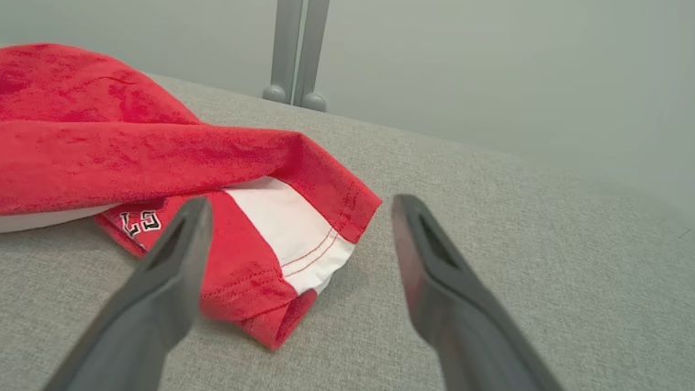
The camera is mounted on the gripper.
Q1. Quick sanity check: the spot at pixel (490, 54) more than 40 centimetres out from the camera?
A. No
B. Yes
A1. B.

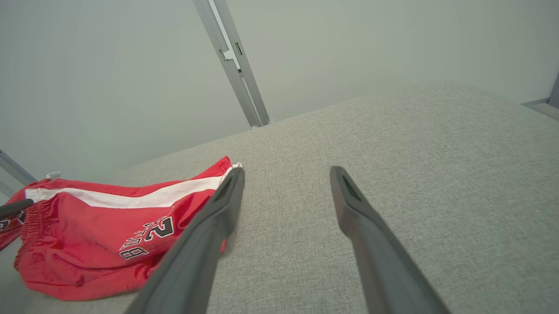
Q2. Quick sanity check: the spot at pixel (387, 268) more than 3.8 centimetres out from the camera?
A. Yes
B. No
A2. A.

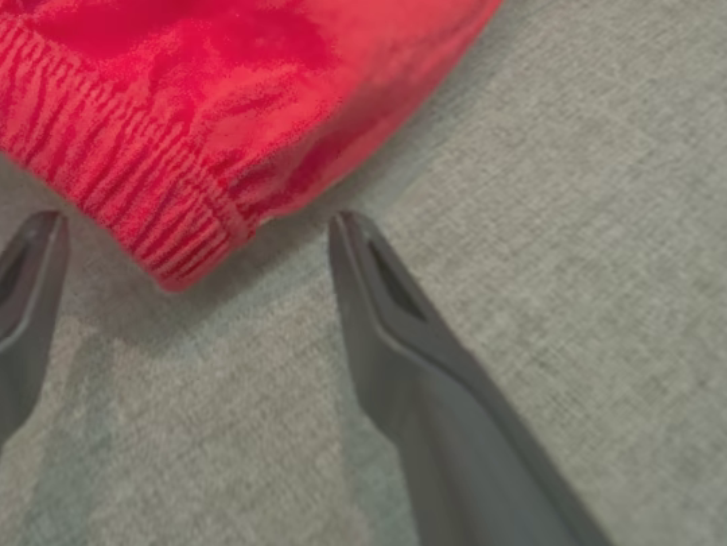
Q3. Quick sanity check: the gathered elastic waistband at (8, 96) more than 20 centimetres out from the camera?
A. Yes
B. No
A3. B.

